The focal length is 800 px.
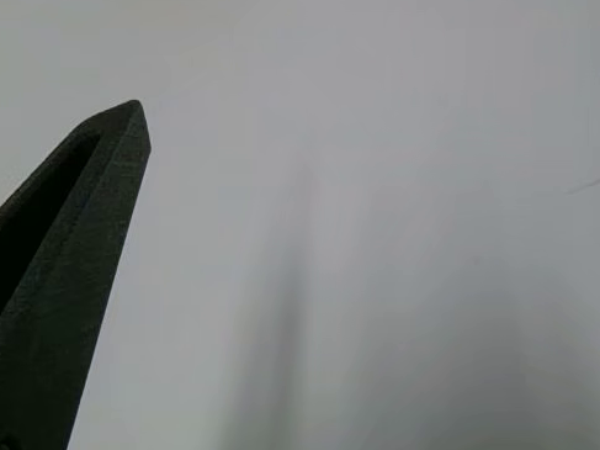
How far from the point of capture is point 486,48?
0.314 metres

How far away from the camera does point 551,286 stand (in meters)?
0.216

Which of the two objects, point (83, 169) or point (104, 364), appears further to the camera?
point (104, 364)

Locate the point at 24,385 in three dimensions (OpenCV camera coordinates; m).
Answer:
(-0.029, 0.017, 0.089)

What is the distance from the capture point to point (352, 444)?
0.189 meters

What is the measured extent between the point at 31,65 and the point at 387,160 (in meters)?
0.173

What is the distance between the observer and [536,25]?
1.063 feet

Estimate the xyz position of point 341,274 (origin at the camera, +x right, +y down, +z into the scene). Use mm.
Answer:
(13, 14, 231)

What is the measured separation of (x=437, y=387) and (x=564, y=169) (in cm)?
9.5

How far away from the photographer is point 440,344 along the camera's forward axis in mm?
207

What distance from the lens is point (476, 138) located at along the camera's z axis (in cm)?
27.0

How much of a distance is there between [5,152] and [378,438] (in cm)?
18.6

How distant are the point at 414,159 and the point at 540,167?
0.042m

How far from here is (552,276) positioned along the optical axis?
0.717 feet

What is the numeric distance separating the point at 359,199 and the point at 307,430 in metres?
0.085

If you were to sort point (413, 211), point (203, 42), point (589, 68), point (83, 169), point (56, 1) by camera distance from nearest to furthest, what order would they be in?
point (83, 169) → point (413, 211) → point (589, 68) → point (203, 42) → point (56, 1)

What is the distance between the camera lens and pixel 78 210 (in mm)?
105

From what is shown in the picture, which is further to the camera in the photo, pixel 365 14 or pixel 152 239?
pixel 365 14

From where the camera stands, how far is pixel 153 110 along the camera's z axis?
1.024 feet

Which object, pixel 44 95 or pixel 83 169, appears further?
pixel 44 95

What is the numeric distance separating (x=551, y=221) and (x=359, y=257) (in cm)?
5.9

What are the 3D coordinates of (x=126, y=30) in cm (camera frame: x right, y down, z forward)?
(-7.8, -8.9, 36.6)

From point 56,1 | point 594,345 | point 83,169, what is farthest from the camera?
point 56,1
